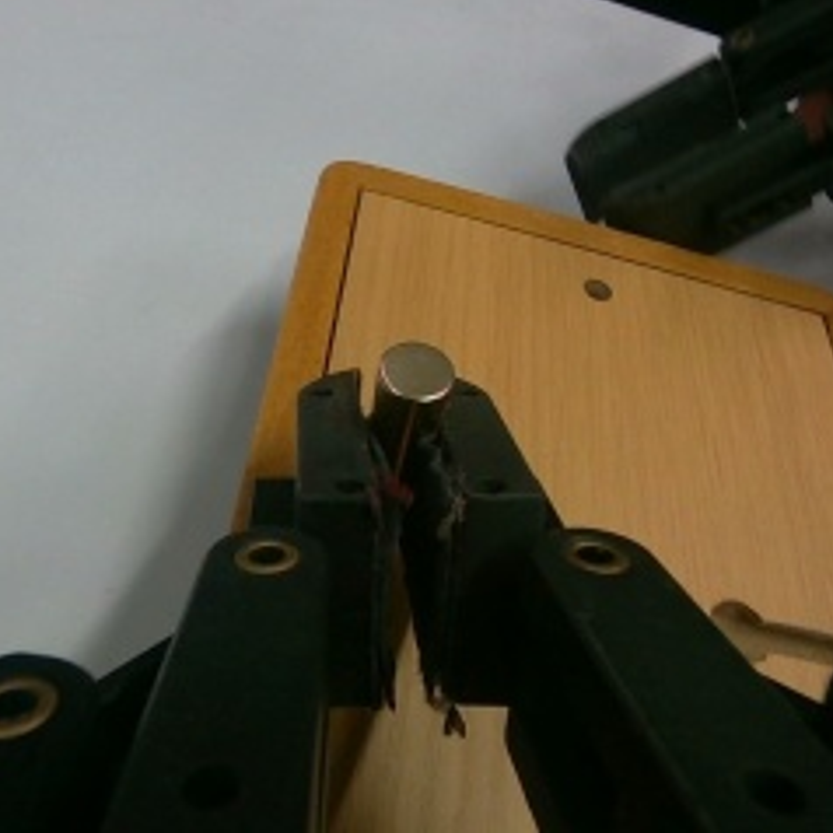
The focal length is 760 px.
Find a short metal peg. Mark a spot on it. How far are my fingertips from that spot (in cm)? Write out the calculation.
Where the fingertips would meet: at (379, 463), depth ≈ 11.4 cm
Short metal peg: at (414, 379), depth ≈ 8.5 cm
Forward = object depth - fingertip depth = 8.5 - 11.4 = -2.9 cm
Right of the fingertips ≈ 0.2 cm
Down from the fingertips ≈ -1.1 cm
Distance = √(forward² + right² + down²) = √((-2.9)² + 0.2² + (-1.1)²) = 3.1 cm
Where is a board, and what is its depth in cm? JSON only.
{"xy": [656, 428], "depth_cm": 12.7}
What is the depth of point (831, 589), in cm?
10.9
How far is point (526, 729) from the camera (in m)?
0.072
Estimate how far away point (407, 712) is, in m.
0.091
